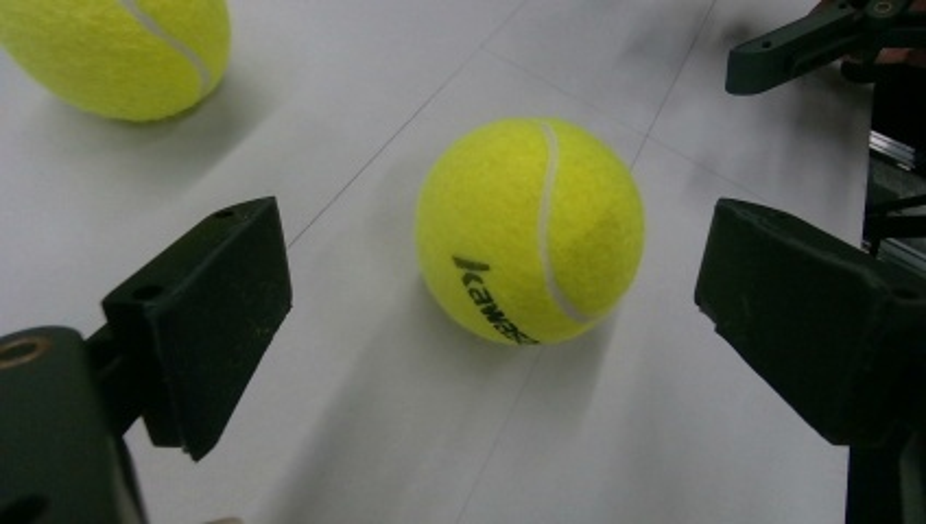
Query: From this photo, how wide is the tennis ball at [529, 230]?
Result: 6.0 centimeters.
